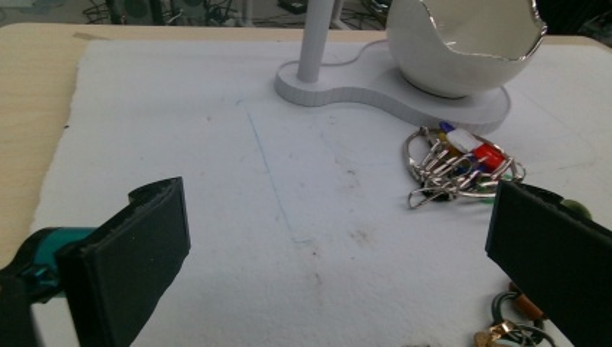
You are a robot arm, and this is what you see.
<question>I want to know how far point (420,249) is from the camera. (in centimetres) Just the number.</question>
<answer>19.8</answer>
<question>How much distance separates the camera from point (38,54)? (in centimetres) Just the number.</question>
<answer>30.6</answer>
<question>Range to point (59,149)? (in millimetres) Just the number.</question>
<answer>206</answer>
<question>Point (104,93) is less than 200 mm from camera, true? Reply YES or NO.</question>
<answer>NO.</answer>
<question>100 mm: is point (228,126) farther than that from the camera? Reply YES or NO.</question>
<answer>YES.</answer>
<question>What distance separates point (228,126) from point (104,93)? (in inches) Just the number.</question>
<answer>4.2</answer>
